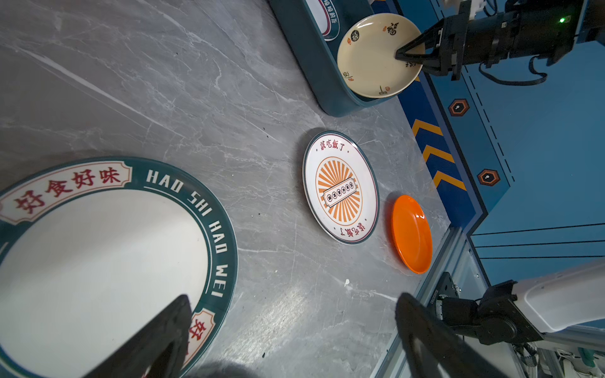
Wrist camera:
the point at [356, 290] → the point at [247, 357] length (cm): 19
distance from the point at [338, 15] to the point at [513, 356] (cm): 105
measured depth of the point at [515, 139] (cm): 52
